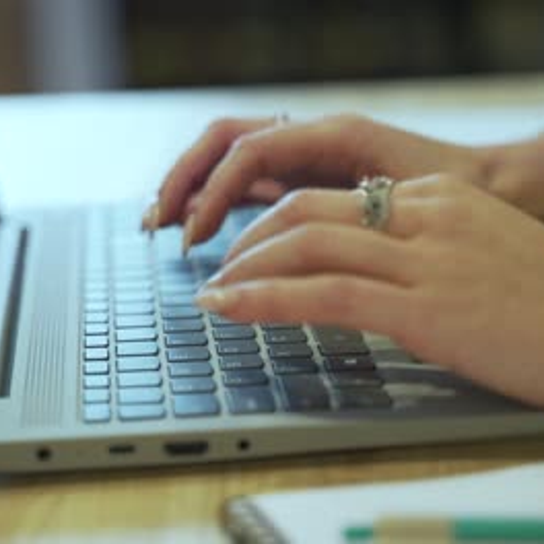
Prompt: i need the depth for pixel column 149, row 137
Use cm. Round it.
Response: 118 cm

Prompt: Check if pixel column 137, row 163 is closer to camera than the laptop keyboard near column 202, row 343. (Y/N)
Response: N

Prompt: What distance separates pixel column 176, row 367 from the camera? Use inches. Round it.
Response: 29 in

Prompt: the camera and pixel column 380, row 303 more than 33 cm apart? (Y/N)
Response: Y

